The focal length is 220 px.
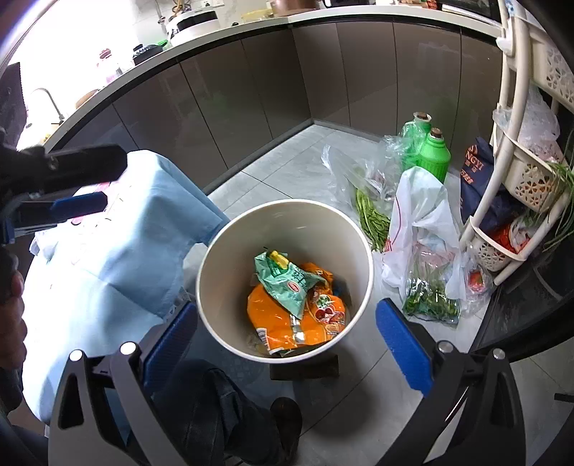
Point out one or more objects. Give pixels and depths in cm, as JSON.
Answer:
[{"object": "orange wrapper", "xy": [272, 319], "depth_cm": 27.3}, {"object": "white bag", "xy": [419, 229], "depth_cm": 63.2}]

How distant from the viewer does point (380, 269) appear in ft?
2.286

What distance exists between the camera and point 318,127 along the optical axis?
1347 mm

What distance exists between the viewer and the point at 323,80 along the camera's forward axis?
3.378ft

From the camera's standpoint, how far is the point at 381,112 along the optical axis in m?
0.936

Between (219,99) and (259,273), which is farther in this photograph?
(219,99)

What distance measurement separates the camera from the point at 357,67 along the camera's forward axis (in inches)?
32.16

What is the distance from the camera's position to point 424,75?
1.985ft

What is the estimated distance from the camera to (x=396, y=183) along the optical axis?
647 millimetres

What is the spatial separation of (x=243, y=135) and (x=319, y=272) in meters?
1.023

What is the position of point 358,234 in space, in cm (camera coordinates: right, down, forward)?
(7.6, -0.4, 22.7)

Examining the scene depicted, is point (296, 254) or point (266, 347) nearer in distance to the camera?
point (266, 347)

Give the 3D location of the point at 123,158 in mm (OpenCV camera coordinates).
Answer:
(-81, -39, 81)

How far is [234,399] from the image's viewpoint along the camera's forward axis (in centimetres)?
23.8

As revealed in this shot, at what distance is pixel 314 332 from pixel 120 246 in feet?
0.751

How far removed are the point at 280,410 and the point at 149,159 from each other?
0.646 metres

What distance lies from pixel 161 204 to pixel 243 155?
1.048m

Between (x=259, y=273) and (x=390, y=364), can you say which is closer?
(x=259, y=273)
